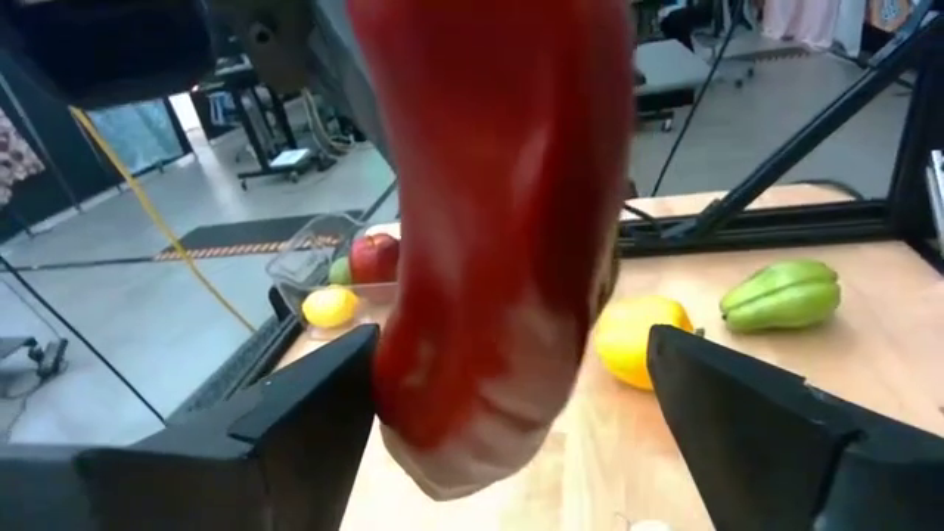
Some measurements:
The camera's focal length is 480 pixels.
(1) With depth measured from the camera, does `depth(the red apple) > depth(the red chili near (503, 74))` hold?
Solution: Yes.
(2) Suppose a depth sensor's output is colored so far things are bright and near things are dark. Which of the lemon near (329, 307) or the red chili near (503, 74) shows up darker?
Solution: The red chili.
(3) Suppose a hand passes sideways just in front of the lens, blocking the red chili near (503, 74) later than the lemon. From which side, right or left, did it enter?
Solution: Left.
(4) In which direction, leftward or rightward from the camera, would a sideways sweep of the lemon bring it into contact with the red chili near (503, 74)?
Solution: Rightward.
